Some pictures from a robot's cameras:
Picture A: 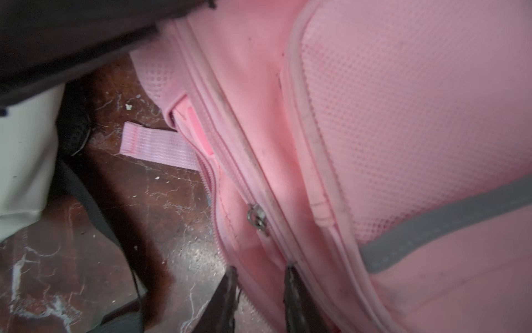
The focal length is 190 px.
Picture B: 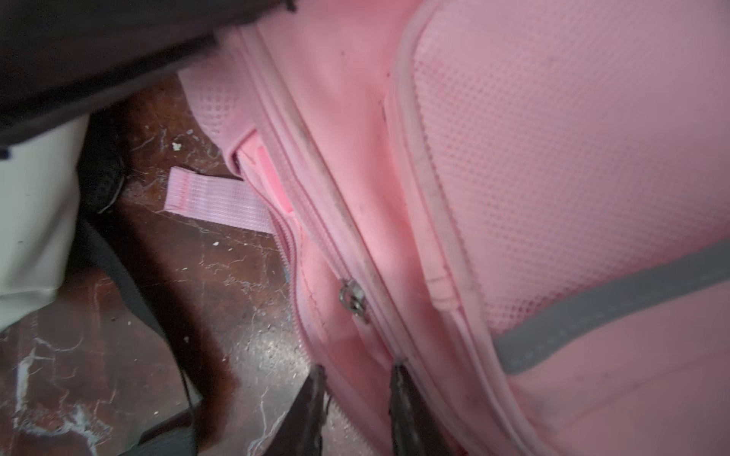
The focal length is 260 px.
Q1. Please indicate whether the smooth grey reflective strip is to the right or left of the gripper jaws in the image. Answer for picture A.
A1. Right.

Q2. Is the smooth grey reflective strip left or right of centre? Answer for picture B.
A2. Right.

